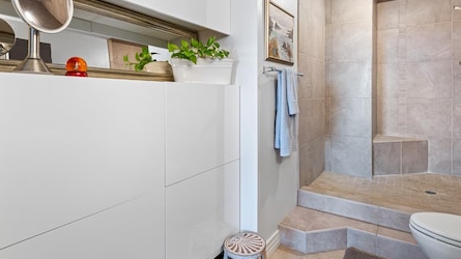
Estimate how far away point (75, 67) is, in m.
1.068
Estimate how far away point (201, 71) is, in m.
1.612
